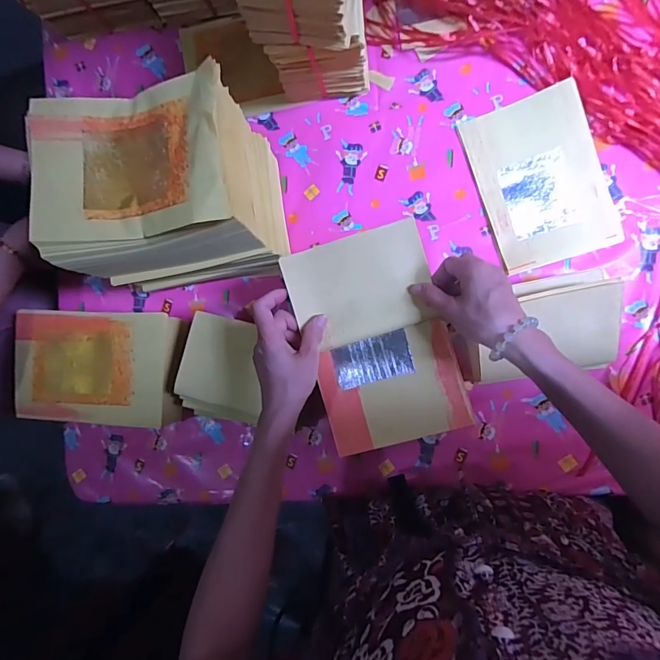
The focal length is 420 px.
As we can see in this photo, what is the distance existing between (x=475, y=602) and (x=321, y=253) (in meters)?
0.347

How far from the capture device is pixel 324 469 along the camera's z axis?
24.85 inches

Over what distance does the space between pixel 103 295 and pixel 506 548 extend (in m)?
0.654

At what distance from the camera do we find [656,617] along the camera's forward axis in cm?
27.5

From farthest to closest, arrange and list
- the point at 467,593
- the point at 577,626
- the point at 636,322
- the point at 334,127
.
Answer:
the point at 334,127 → the point at 636,322 → the point at 467,593 → the point at 577,626

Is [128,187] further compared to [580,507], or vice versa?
[580,507]

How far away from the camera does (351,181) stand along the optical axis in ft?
2.083

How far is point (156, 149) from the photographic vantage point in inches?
17.74

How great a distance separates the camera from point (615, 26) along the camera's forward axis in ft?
1.877

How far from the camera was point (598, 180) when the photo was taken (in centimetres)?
58.1

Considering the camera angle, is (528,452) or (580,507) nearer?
(580,507)

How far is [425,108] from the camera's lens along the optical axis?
2.036ft

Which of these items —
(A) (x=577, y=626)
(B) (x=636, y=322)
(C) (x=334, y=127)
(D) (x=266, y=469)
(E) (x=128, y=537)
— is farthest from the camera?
(E) (x=128, y=537)

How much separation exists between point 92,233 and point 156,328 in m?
0.169

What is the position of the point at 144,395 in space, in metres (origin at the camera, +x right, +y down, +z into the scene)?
(-0.260, 0.092, 0.594)

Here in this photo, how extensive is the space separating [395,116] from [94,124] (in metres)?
0.402

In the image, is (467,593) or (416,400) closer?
(467,593)

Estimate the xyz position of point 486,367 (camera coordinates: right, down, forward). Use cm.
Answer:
(19.5, 4.6, 52.8)

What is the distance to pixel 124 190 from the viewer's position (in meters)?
0.460

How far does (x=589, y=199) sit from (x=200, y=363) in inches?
22.59

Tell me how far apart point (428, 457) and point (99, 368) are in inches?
19.20

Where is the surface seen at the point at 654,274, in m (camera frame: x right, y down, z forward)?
(0.436, -0.075, 0.569)

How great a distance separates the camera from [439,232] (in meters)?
0.617
